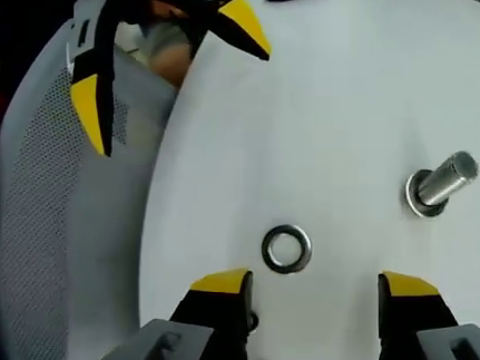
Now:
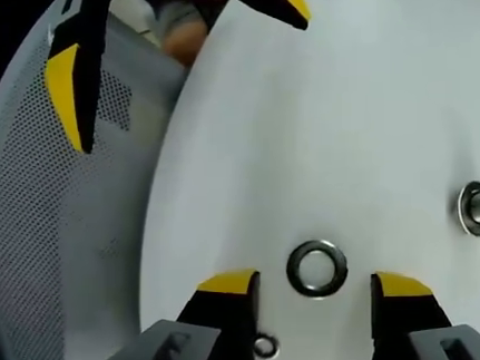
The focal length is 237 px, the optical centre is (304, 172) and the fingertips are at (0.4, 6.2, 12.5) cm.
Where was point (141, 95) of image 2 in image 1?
[138, 114]
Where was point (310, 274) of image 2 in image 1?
[281, 253]
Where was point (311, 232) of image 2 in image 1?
[281, 220]
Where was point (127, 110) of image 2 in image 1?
[124, 127]
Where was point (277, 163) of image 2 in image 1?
[254, 167]
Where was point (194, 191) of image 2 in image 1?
[185, 196]
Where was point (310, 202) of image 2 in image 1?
[280, 196]
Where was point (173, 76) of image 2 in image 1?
[165, 96]
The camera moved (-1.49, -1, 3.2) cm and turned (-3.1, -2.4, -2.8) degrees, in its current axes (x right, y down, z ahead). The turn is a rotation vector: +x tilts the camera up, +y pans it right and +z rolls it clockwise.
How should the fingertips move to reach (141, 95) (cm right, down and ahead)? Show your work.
In image 1: (138, 114)
Lens distortion: too large to triangulate
Depth ≈ 16.3 cm
Right of the camera ≈ -14.1 cm
Down from the camera ≈ -6.7 cm
From the fingertips = (right, down, depth) − fingertips = (-14.1, -6.7, 16.3) − (0.4, 6.2, 12.5) = (-14.5, -12.9, 3.8) cm
Between the fingers? no
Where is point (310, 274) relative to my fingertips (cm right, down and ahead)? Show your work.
In image 1: (281, 253)
Lens distortion: too large to triangulate
Depth ≈ 13.1 cm
Right of the camera ≈ 0.4 cm
Down from the camera ≈ 6.1 cm
From the fingertips = (right, down, depth) − fingertips = (0.4, 6.1, 13.1) − (0.4, 6.2, 12.5) = (0.0, -0.1, 0.6) cm
Between the fingers? maybe
